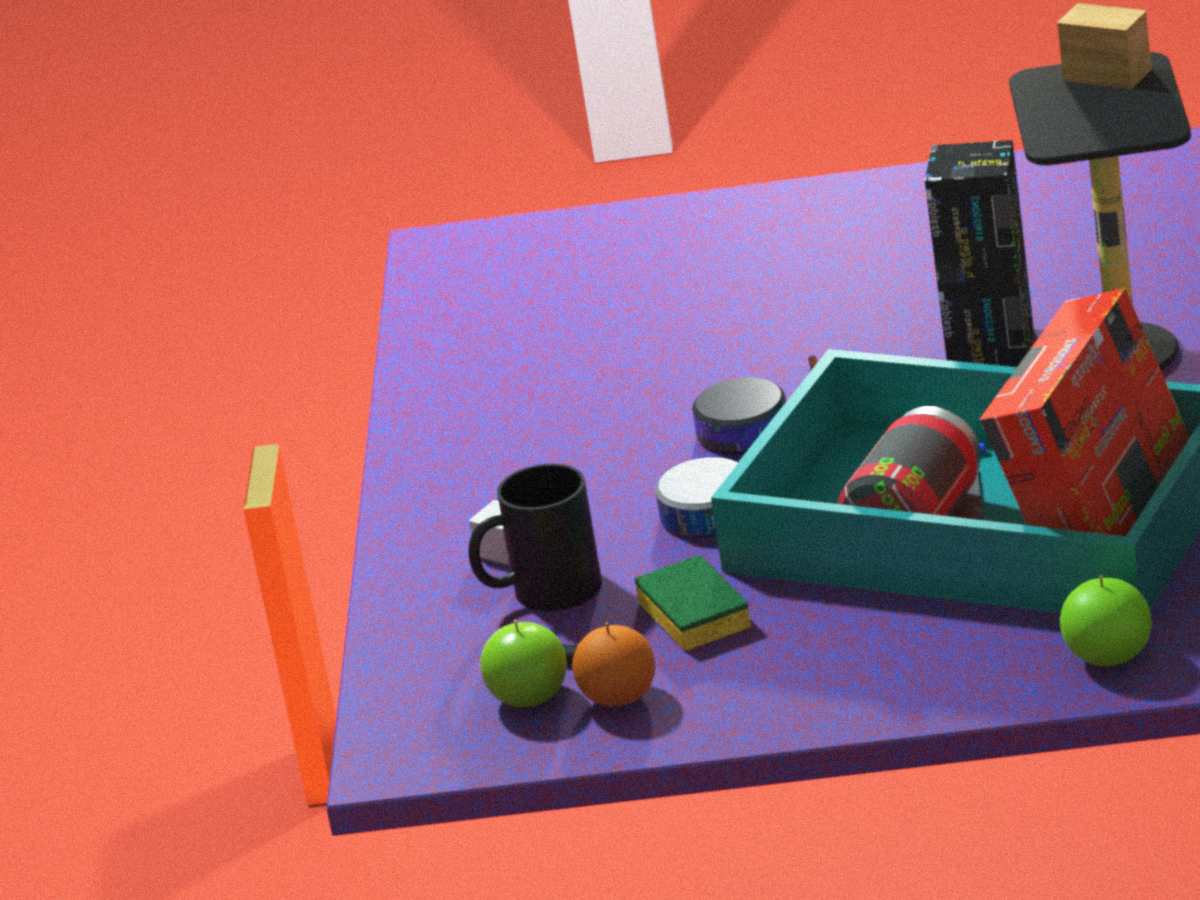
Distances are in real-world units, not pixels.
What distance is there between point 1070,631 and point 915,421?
30.0 centimetres

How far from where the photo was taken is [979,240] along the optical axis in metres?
3.935

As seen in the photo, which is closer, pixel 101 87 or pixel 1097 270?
pixel 1097 270

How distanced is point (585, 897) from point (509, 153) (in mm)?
1952

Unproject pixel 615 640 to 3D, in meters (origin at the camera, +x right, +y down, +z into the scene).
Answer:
(0.013, 0.155, 3.571)

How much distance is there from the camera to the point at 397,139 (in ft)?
21.976

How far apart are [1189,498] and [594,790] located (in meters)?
0.569

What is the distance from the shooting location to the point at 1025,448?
3.586 metres

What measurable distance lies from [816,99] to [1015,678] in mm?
3137

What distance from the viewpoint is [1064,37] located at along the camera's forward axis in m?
3.887

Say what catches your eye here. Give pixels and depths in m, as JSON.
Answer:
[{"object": "can", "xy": [691, 496], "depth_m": 3.808}, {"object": "mug", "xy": [543, 538], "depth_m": 3.708}]

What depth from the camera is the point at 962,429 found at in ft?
12.313

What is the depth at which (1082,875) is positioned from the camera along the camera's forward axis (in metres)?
4.793

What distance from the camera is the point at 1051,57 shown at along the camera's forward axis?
21.688 feet

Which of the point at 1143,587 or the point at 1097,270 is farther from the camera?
the point at 1097,270

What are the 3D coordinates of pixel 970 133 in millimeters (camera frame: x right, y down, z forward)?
(543, -464, 6426)

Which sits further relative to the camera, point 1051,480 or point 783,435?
point 783,435

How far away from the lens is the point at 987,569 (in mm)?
3634
